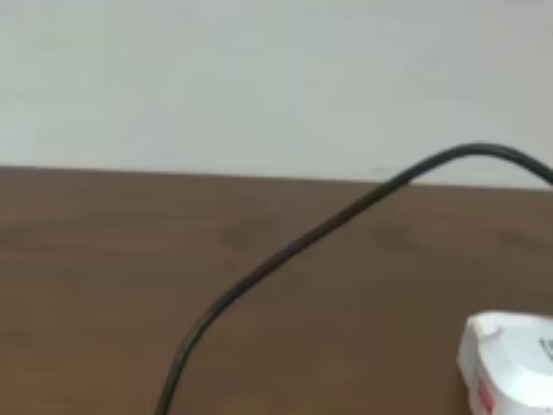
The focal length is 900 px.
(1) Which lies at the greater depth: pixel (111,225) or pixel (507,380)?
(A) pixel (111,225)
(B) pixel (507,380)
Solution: A
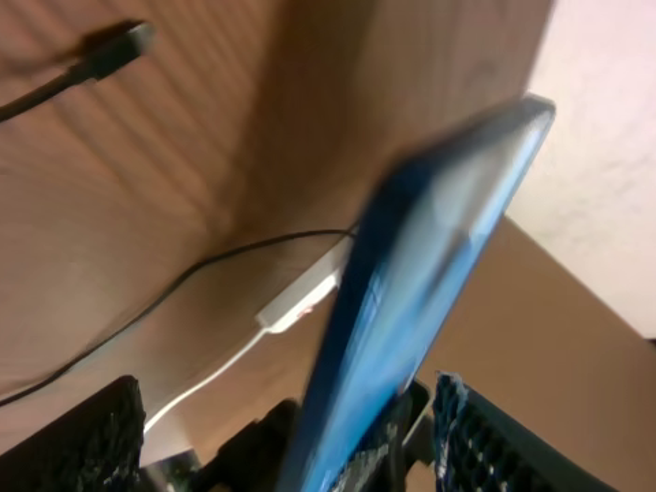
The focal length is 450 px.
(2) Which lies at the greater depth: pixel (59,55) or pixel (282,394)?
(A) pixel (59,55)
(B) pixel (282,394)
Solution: B
